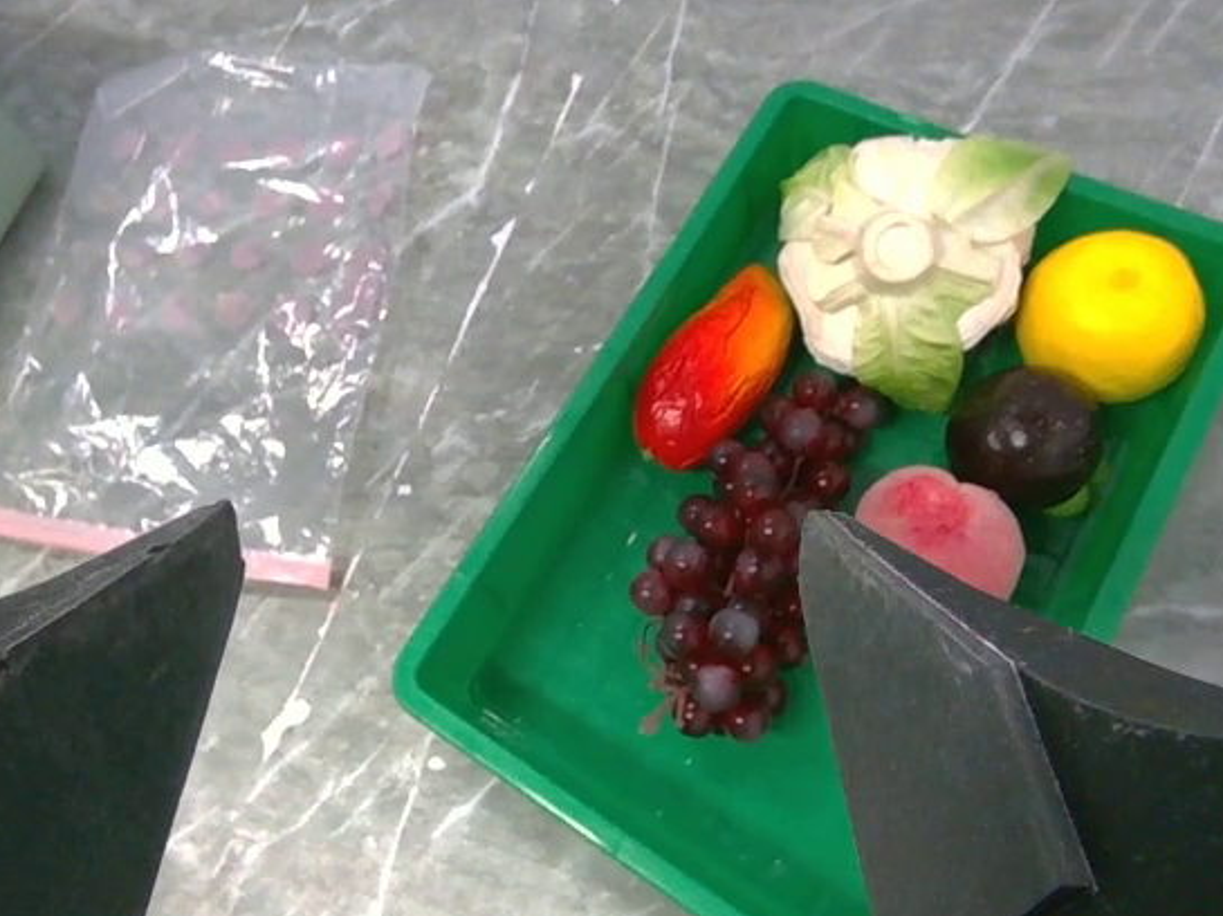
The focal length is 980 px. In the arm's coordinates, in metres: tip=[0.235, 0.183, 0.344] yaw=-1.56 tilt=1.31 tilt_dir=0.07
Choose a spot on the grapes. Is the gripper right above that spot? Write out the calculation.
Grapes: pixel (741, 580)
Spot straight below the gripper: (701, 738)
Gap right in the image ≈ 0.023 m
Gap up in the image ≈ 0.062 m
Image right, in the arm's axes = (cos(yaw), sin(yaw)) = (cos(-1.56), sin(-1.56)) = (0.011, -1.000)
Image up, in the arm's axes = (-sin(yaw), cos(yaw)) = (1.000, 0.011)
Move = gap right · image right + gap up · image up = 0.023 · (0.011, -1.000) + 0.062 · (1.000, 0.011) = (0.062, -0.022) m
New position = tip + move = (0.235, 0.183) + (0.062, -0.022) = (0.297, 0.161) m
Length of the move = √(0.062² + (-0.022)²) = 0.066 m
Lined up (within 0.02 m)? 0.066 ≥ 0.02, so no
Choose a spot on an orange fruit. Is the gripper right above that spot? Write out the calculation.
Orange fruit: pixel (1114, 310)
Spot straight below the gripper: (701, 738)
Gap right in the image ≈ 0.192 m
Gap up in the image ≈ 0.169 m
Image right, in the arm's axes = (cos(yaw), sin(yaw)) = (cos(-1.56), sin(-1.56)) = (0.011, -1.000)
Image up, in the arm's axes = (-sin(yaw), cos(yaw)) = (1.000, 0.011)
Move = gap right · image right + gap up · image up = 0.192 · (0.011, -1.000) + 0.169 · (1.000, 0.011) = (0.171, -0.190) m
New position = tip + move = (0.235, 0.183) + (0.171, -0.190) = (0.406, -0.007) m
Length of the move = √(0.171² + (-0.190)²) = 0.256 m
Lined up (within 0.02 m)? 0.256 ≥ 0.02, so no
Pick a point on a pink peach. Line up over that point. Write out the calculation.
Pink peach: pixel (939, 524)
Spot straight below the gripper: (701, 738)
Gap right in the image ≈ 0.104 m
Gap up in the image ≈ 0.076 m
Image right, in the arm's axes = (cos(yaw), sin(yaw)) = (cos(-1.56), sin(-1.56)) = (0.011, -1.000)
Image up, in the arm's axes = (-sin(yaw), cos(yaw)) = (1.000, 0.011)
Move = gap right · image right + gap up · image up = 0.104 · (0.011, -1.000) + 0.076 · (1.000, 0.011) = (0.077, -0.103) m
New position = tip + move = (0.235, 0.183) + (0.077, -0.103) = (0.312, 0.080) m
Length of the move = √(0.077² + (-0.103)²) = 0.129 m
Lined up already (within 0.02 m)? 0.129 ≥ 0.02, so no
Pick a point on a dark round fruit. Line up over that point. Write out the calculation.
Dark round fruit: pixel (1024, 436)
Spot straight below the gripper: (701, 738)
Gap right in the image ≈ 0.147 m
Gap up in the image ≈ 0.116 m
Image right, in the arm's axes = (cos(yaw), sin(yaw)) = (cos(-1.56), sin(-1.56)) = (0.011, -1.000)
Image up, in the arm's axes = (-sin(yaw), cos(yaw)) = (1.000, 0.011)
Move = gap right · image right + gap up · image up = 0.147 · (0.011, -1.000) + 0.116 · (1.000, 0.011) = (0.118, -0.146) m
New position = tip + move = (0.235, 0.183) + (0.118, -0.146) = (0.353, 0.037) m
Length of the move = √(0.118² + (-0.146)²) = 0.188 m
Lined up already (within 0.02 m)? 0.188 ≥ 0.02, so no
